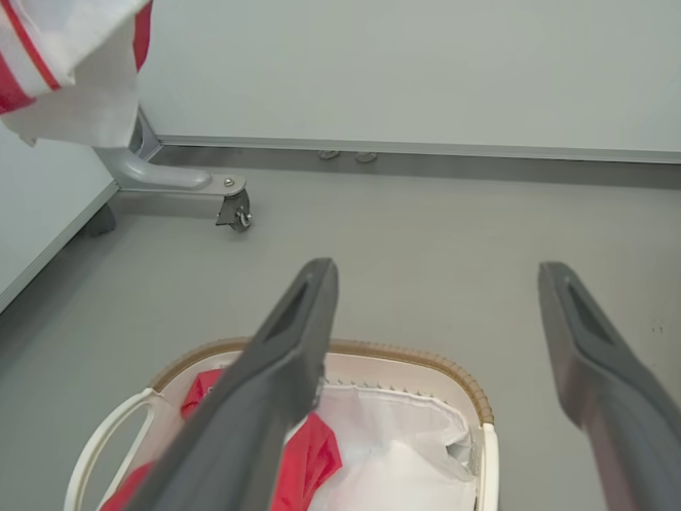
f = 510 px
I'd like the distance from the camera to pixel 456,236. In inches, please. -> Maybe 29.7 inches.
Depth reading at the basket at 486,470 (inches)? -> Depth: 13.1 inches.
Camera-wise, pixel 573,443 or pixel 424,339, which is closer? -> The nearer one is pixel 573,443.
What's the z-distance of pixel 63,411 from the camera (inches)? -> The depth is 27.5 inches.
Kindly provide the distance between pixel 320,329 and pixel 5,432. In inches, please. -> Roughly 29.9 inches.
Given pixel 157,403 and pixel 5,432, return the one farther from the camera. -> My answer is pixel 5,432.
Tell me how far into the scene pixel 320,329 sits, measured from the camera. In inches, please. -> Roughly 3.9 inches.
